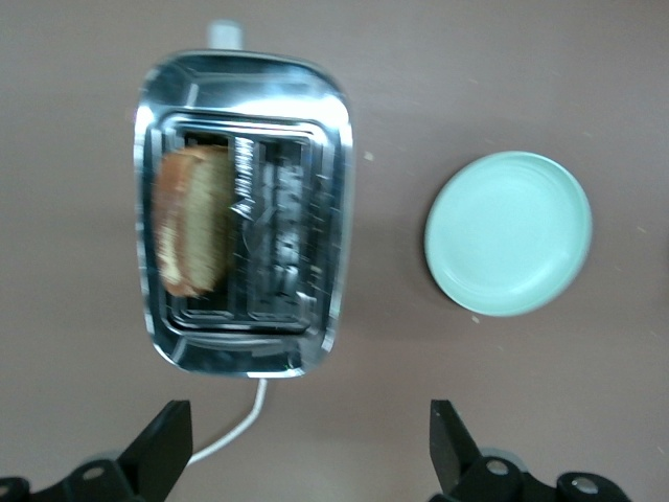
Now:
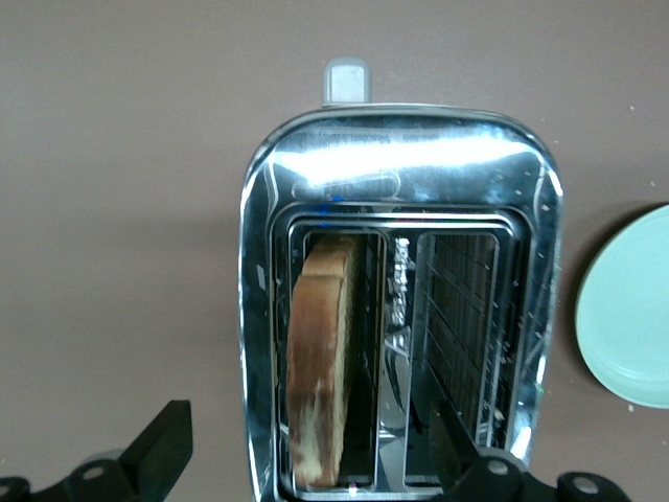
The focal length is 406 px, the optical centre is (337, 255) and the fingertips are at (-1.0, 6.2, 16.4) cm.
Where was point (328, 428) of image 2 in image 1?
[181, 243]
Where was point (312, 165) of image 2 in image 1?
[184, 85]
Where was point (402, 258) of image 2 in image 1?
[243, 151]
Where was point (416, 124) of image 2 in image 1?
[249, 63]
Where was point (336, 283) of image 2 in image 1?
[192, 158]
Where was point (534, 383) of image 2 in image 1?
[338, 245]
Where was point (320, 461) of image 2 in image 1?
[177, 266]
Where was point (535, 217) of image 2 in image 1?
[330, 128]
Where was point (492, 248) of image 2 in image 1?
[306, 151]
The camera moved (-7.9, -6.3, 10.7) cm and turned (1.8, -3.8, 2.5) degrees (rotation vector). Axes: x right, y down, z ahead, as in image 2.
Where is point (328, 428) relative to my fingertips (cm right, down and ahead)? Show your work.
Same point in image 1: (181, 243)
Lens distortion: small
Without the rotation = (181, 243) rotated by (-1.8, 3.8, -2.5) degrees = (211, 262)
Disparity in y = 262 − 428 = -166 px
Pixels from centre = 262 − 255 = 7 px
Depth = (focal length × move down − pixels from centre × move ahead) ÷ disparity = (406 × (-6.3) − 7 × 10.7) ÷ (-166) = (-2557.8 − 74.9) ÷ (-166) = -2632.7 ÷ (-166) = 15.9 cm
Right of the camera = (x − centre x) × depth ÷ focal length = (328 − 337) × 15.9 ÷ 406 = -0.4 cm
Down from the camera = (y − centre y) × depth ÷ focal length = (428 − 255) × 15.9 ÷ 406 = 6.8 cm
Offset = (right, down, depth) − fingertips = (-0.4, 6.8, 15.9) − (-1.0, 6.2, 16.4) = (0.6, 0.6, -0.5) cm
If I closed now, would that point be between the fingertips? yes
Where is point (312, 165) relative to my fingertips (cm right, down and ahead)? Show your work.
Same point in image 1: (184, 85)
Lens distortion: small
Without the rotation = (184, 85) rotated by (-1.8, 3.8, -2.5) degrees = (209, 109)
Disparity in x = 209 − 312 = -103 px
Pixels from centre = 209 − 337 = -128 px
Depth = (focal length × move right − pixels from centre × move ahead) ÷ disparity = (406 × (-7.9) − (-128) × 10.7) ÷ (-103) = (-3207.4 − (-1369.6)) ÷ (-103) = -1837.8 ÷ (-103) = 17.8 cm
Right of the camera = (x − centre x) × depth ÷ focal length = (312 − 337) × 17.8 ÷ 406 = -1.1 cm
Down from the camera = (y − centre y) × depth ÷ focal length = (165 − 255) × 17.8 ÷ 406 = -3.9 cm
Offset = (right, down, depth) − fingertips = (-1.1, -3.9, 17.8) − (-1.0, 6.2, 16.4) = (-0.1, -10.1, 1.4) cm
If I closed now, would that point be between the fingertips? no
